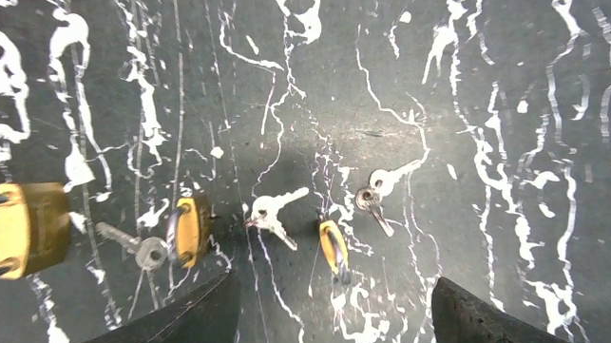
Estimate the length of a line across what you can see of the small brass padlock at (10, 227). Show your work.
True span ≈ 4.7 cm
Edge pixels: (10, 183), (12, 278)
Apparent span = √((12 − 10)² + (278 − 183)²) = 95 px
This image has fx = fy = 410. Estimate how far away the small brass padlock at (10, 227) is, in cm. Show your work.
Depth = focal length × true span ÷ apparent span = 410 × 4.7 ÷ 95 = 20.3 cm
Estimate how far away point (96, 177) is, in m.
0.237
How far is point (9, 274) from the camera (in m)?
0.203
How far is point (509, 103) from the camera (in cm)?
25.3
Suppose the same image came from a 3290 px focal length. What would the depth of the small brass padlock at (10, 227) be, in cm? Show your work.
Depth = focal length × true span ÷ apparent span = 3290 × 4.7 ÷ 95 = 162.8 cm
